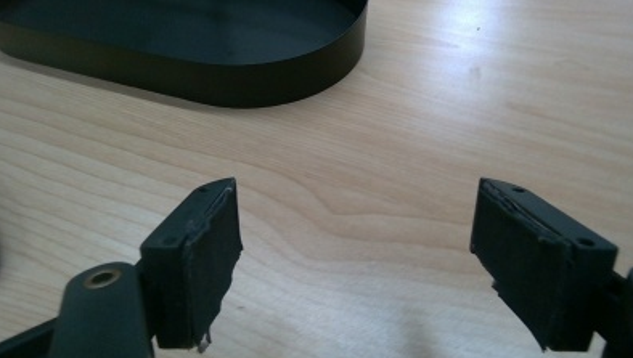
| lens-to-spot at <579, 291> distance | 6.5 cm |
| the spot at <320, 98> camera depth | 21.2 cm |
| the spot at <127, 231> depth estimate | 16.0 cm |
